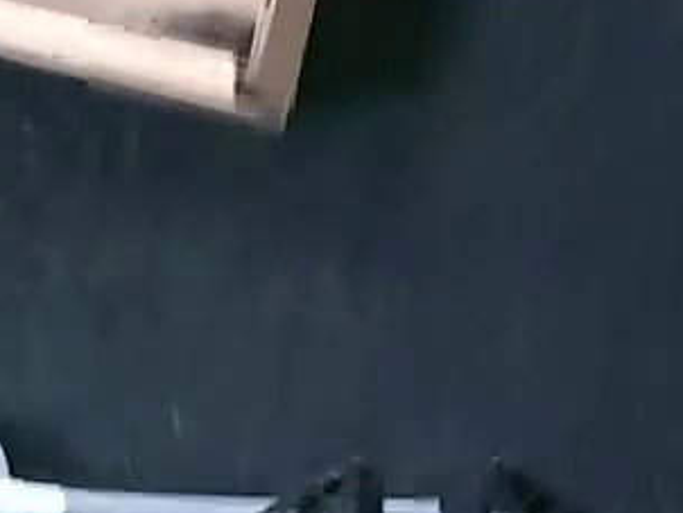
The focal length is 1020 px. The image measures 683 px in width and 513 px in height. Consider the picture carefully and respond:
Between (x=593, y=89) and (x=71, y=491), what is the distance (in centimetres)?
15.5

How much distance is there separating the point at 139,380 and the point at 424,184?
0.266 feet

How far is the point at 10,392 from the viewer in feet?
0.828

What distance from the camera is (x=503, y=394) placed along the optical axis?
239 mm

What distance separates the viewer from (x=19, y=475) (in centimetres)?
25.3

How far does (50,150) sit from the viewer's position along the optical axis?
250 mm

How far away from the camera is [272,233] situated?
243 millimetres

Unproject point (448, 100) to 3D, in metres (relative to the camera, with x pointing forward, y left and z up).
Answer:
(0.237, -0.025, 0.036)

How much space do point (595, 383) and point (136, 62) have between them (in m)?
0.125

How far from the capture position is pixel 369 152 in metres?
0.240

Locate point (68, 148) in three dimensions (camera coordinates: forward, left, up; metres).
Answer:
(0.249, 0.062, 0.024)

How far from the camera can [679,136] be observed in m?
0.232

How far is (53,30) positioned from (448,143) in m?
0.091

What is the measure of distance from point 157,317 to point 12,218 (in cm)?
4.0

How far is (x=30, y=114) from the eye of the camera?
25.0cm

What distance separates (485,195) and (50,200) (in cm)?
10.0

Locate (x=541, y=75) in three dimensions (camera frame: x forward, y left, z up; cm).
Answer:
(23.5, -4.6, 4.1)

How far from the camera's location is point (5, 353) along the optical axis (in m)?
0.252
